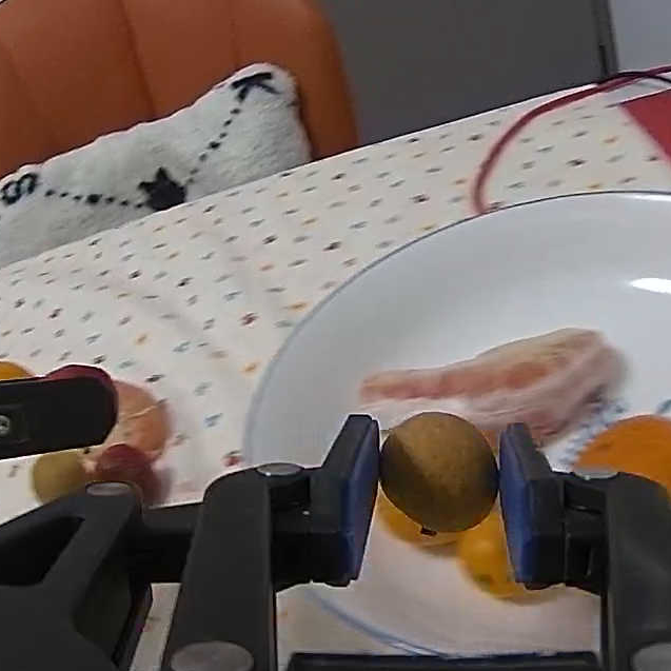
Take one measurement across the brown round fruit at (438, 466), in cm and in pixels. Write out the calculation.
Physical size ≈ 2.1 cm
Endpoints: (438, 413), (438, 535)
Size in the image = 535 - 413 = 122 px
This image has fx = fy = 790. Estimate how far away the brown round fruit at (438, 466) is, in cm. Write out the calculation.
Depth = focal length × physical size / size in the image = 790 × 2.1 / 122 = 13.6 cm
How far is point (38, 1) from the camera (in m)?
0.843
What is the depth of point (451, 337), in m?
0.305
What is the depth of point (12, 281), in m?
0.477
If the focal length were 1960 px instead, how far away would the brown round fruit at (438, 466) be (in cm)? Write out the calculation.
Depth = focal length × physical size / size in the image = 1960 × 2.1 / 122 = 33.7 cm
